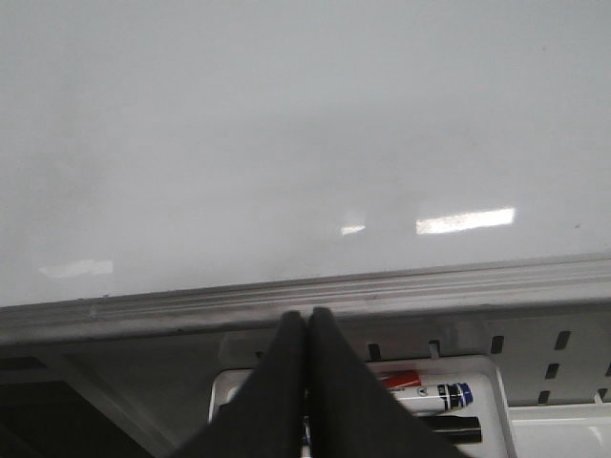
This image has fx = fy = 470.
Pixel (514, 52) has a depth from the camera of 0.183 metres.
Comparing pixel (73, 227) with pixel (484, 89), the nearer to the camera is pixel (484, 89).
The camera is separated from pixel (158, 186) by 0.216 metres.
